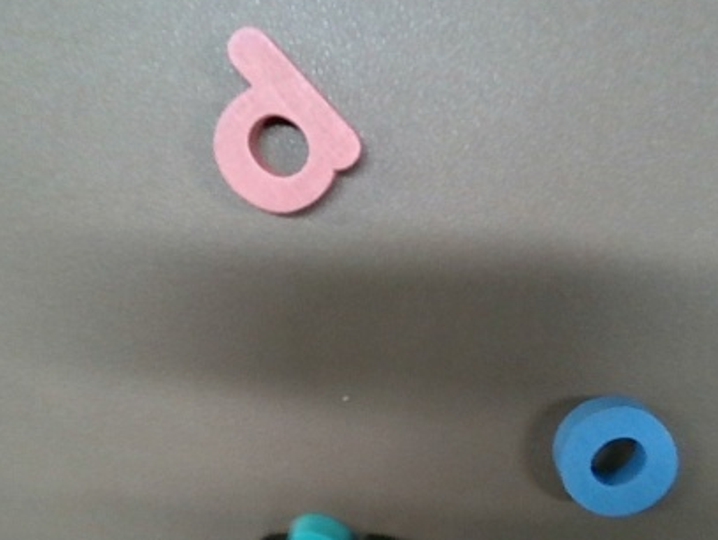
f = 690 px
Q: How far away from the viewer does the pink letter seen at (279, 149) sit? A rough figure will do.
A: 14 cm
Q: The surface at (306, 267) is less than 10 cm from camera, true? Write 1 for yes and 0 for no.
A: 0
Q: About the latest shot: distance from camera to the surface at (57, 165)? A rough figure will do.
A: 14 cm
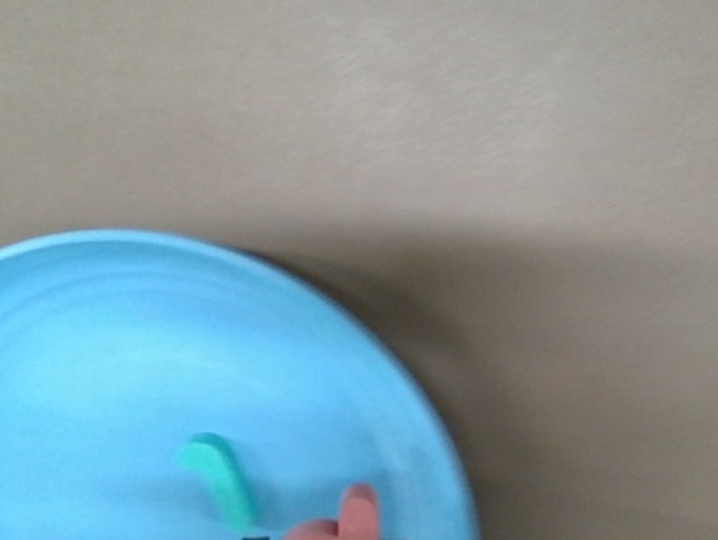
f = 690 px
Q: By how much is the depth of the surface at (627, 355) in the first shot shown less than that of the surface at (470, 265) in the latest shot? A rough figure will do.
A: 5 cm
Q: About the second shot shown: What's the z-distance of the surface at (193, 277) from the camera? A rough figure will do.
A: 19 cm
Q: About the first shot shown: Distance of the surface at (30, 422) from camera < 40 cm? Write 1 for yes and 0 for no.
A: 1
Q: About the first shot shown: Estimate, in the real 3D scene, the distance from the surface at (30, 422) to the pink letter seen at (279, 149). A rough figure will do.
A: 8 cm
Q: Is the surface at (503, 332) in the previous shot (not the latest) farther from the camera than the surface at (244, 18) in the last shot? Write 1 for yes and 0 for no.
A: 0
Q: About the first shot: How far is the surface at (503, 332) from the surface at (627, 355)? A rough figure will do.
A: 3 cm
